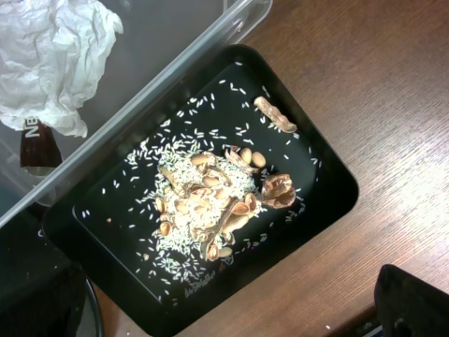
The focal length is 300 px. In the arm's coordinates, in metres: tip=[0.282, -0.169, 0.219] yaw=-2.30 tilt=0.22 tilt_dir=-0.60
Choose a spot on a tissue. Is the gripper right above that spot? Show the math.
Tissue: pixel (32, 43)
Going straight down, the gripper lands at: (235, 156)
Offset right in the picture ~ -0.163 m
Offset up in the picture ~ 0.100 m
Picture right, in the arm's axes = (cos(yaw), sin(yaw)) = (cos(-2.30), sin(-2.30)) = (-0.666, -0.746)
Picture up, in the arm's axes = (-sin(yaw), cos(yaw)) = (0.746, -0.666)
Move = offset right * picture right + offset up * picture up = -0.163 * (-0.666, -0.746) + 0.100 * (0.746, -0.666) = (0.183, 0.055) m
Goal = tip + move = (0.282, -0.169) + (0.183, 0.055) = (0.465, -0.114) m
Distance to move = sqrt(0.183**2 + 0.055**2) = 0.191 m
Lined up (within 0.02 m)? 0.191 >= 0.02, so no
